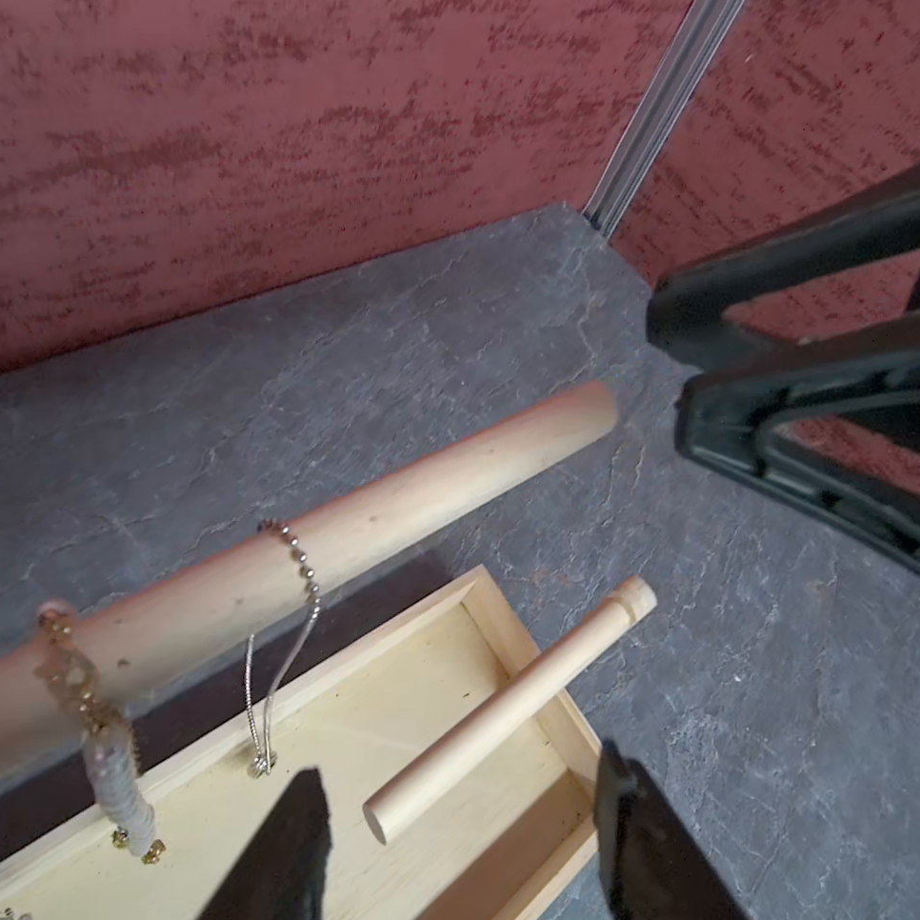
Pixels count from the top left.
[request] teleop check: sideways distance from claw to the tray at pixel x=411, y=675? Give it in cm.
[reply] Left 3.3 centimetres.
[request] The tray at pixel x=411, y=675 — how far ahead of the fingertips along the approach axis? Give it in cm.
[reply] 21.8 centimetres.
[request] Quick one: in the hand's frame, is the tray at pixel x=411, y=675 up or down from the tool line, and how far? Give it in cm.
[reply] Down 20.6 centimetres.
